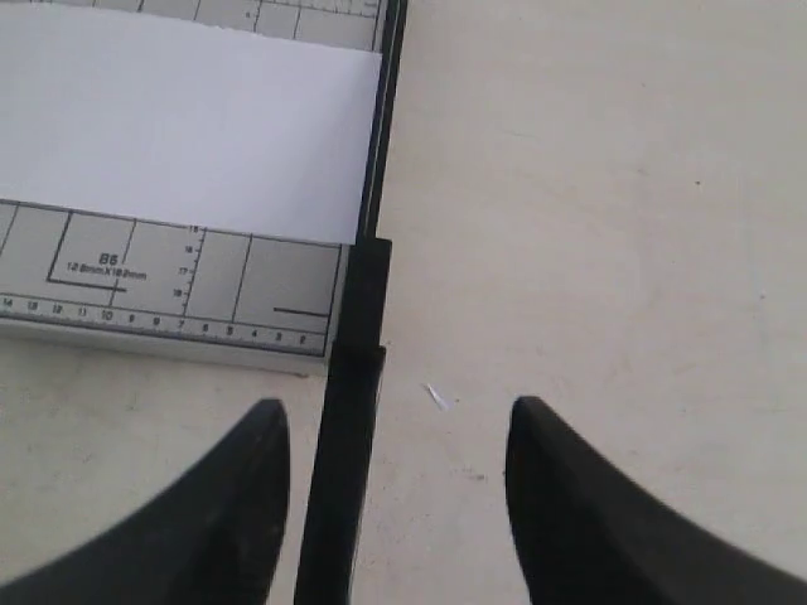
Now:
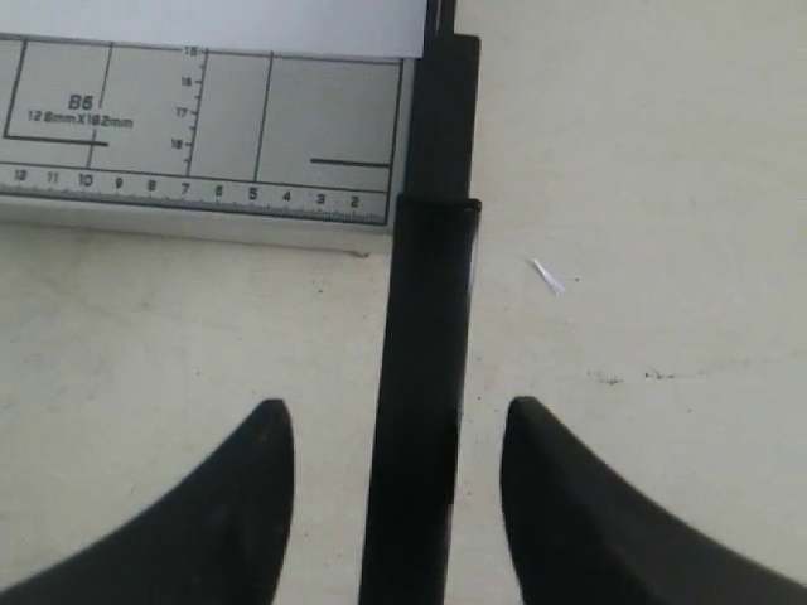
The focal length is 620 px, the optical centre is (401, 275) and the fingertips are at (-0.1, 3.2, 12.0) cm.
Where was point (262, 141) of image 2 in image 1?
[240, 294]
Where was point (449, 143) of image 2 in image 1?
[368, 306]
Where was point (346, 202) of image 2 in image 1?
[296, 339]
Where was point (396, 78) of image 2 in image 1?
[336, 257]
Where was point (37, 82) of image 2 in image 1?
[76, 243]
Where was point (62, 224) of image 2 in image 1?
[74, 344]
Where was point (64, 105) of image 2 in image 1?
[96, 260]
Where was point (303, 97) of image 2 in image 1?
[271, 266]
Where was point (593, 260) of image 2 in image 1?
[468, 386]
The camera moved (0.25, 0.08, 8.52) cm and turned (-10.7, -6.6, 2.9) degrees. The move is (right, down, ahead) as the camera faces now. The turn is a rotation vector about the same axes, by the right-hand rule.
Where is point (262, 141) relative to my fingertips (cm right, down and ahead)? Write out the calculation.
Match in image 1: (240, 294)
Lens distortion: small
Corrected for the turn = (240, 294) rotated by (10.7, 6.6, -2.9) degrees = (311, 185)
Shift in x = 311 − 262 = 49 px
Pixels from centre = 311 − 401 = -90 px
Depth = (focal length × move right − pixels from centre × move ahead) / shift = (620 × 0.25 − (-90) × 8.52) / 49 = (155 − (-766.8)) / 49 = 921.8 / 49 = 18.8 cm
Right of the camera = (x − centre x) × depth / focal length = (262 − 401) × 18.8 / 620 = -4.2 cm
Down from the camera = (y − centre y) × depth / focal length = (141 − 275) × 18.8 / 620 = -4.1 cm
Offset = (right, down, depth) − fingertips = (-4.2, -4.1, 18.8) − (-0.1, 3.2, 12.0) = (-4.1, -7.3, 6.8) cm
Would closing now pinch that exact spot? no
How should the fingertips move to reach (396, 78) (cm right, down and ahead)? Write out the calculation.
Match in image 1: (336, 257)
Lens distortion: small
Corrected for the turn = (336, 257) rotated by (10.7, 6.6, -2.9) degrees = (403, 141)
Shift in y = 141 − 78 = 63 px
Pixels from centre = 141 − 275 = -134 px
Depth = (focal length × move down − pixels from centre × move ahead) / shift = (620 × 0.08 − (-134) × 8.52) / 63 = (49.6 − (-1141.68)) / 63 = 1191.28 / 63 = 18.9 cm
Right of the camera = (x − centre x) × depth / focal length = (396 − 401) × 18.9 / 620 = -0.2 cm
Down from the camera = (y − centre y) × depth / focal length = (78 − 275) × 18.9 / 620 = -6.0 cm
Offset = (right, down, depth) − fingertips = (-0.2, -6.0, 18.9) − (-0.1, 3.2, 12.0) = (-0.1, -9.2, 6.9) cm
Would closing now pinch that exact spot? no
